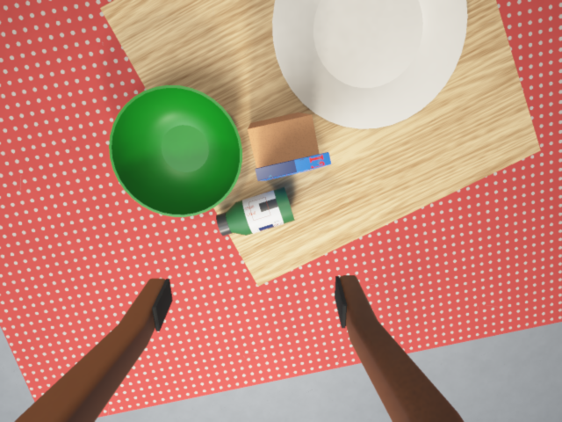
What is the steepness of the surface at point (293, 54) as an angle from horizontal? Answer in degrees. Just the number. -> 8
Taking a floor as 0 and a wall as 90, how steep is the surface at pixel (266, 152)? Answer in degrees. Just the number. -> 0
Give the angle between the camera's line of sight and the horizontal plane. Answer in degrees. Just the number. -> 74
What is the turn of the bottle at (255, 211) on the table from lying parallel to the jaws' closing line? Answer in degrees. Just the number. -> 16
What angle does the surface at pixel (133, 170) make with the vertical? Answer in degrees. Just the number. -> 29
